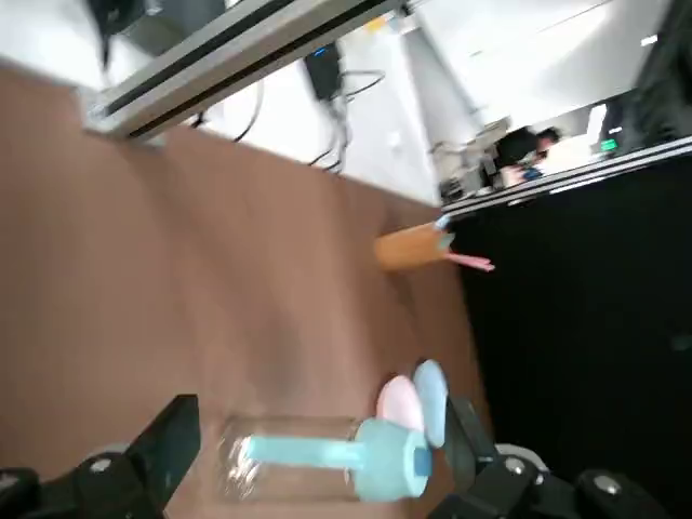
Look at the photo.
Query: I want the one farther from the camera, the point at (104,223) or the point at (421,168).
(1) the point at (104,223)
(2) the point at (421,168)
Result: 2
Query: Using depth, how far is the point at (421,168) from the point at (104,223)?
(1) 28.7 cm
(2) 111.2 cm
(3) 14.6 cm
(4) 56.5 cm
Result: 2
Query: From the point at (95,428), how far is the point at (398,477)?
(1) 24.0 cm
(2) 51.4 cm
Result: 1
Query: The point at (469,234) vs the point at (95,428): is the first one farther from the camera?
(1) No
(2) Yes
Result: 2
